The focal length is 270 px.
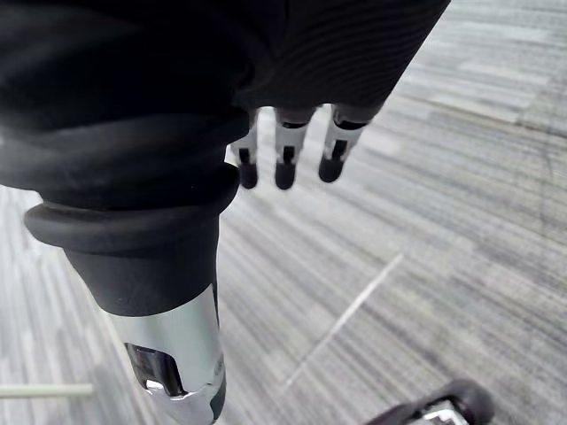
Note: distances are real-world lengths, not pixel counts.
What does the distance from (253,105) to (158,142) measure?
0.199ft

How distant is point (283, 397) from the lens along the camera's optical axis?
1.498ft

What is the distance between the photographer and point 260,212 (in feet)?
2.189

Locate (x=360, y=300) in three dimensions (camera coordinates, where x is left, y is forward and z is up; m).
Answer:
(-0.150, 0.475, -0.138)

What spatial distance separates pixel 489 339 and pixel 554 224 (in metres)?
0.211

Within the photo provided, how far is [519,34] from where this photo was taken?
0.578m

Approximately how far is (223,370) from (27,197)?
174.6 centimetres

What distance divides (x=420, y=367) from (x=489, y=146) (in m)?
0.420

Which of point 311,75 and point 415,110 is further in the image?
point 415,110

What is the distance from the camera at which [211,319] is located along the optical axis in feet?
0.235

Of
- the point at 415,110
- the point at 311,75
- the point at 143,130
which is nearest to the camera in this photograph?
the point at 143,130

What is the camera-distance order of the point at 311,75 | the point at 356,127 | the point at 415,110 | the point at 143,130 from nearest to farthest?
the point at 143,130
the point at 311,75
the point at 356,127
the point at 415,110

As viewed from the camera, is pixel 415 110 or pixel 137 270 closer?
pixel 137 270

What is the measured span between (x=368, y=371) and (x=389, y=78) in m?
0.447

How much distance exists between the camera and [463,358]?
38.3 centimetres

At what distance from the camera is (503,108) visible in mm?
523

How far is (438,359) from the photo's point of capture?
0.395 m

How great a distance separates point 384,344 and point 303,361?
141mm

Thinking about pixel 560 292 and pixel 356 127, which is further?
pixel 560 292

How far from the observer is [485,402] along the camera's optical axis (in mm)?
351

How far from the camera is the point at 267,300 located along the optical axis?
55.1 cm

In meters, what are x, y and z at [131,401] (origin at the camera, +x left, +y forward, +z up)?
(0.321, 0.596, -0.399)

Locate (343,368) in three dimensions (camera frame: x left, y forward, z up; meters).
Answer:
(-0.111, 0.439, -0.239)
